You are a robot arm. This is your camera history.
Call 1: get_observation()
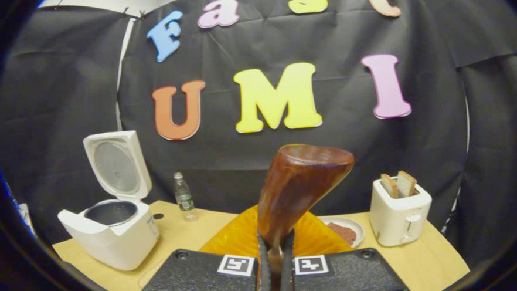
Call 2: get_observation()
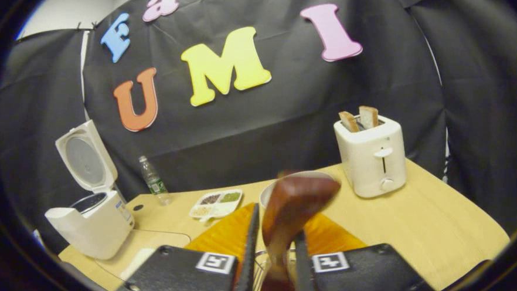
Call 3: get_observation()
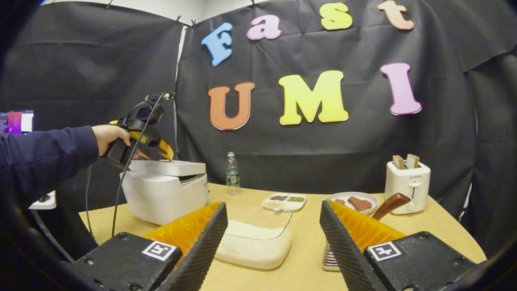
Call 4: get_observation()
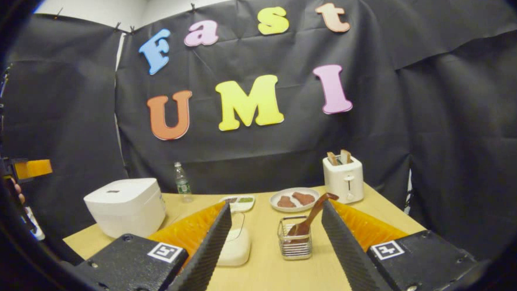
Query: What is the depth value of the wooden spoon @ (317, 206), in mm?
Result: about 369mm
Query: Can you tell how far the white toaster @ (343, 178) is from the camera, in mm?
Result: about 589mm
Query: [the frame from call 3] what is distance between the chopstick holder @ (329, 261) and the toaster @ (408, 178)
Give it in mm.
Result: about 350mm
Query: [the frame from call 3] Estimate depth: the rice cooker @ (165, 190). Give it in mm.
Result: about 467mm
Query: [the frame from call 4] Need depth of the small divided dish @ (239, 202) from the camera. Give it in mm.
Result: about 797mm
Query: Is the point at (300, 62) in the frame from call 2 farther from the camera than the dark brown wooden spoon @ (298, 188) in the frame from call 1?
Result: yes
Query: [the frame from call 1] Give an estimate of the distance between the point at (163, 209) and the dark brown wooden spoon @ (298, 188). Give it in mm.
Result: about 909mm
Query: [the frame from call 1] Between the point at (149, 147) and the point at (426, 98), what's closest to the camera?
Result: the point at (426, 98)
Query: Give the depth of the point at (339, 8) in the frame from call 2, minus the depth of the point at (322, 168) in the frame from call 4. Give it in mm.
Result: -456mm
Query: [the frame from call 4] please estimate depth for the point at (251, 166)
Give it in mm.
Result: about 1020mm
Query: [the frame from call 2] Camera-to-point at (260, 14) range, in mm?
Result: about 602mm
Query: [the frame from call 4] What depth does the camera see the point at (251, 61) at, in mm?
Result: about 976mm
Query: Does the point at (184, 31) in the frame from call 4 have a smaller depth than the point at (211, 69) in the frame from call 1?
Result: no
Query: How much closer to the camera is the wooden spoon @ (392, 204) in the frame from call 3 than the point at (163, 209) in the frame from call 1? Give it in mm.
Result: 545mm
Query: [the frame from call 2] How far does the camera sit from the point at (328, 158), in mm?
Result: about 700mm
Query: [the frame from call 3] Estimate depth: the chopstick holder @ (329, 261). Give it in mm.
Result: about 288mm
